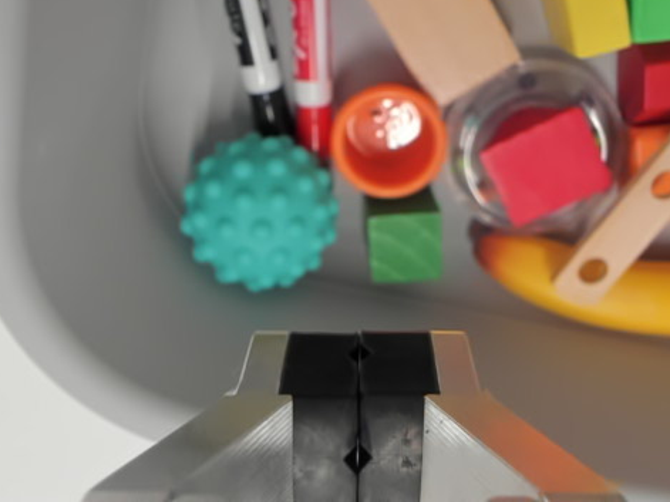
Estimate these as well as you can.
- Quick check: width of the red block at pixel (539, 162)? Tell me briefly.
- The red block at pixel (539, 162): about 1.9 inches.
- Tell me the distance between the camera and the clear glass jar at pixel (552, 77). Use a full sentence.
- The clear glass jar at pixel (552, 77) sits about 12.9 inches away.
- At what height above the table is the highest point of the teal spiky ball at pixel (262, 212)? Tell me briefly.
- It reaches 2.6 inches.
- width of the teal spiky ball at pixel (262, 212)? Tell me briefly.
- My estimate is 2.5 inches.
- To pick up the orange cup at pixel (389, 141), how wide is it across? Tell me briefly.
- My estimate is 2.0 inches.
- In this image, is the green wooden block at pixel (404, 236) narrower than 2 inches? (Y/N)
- Y
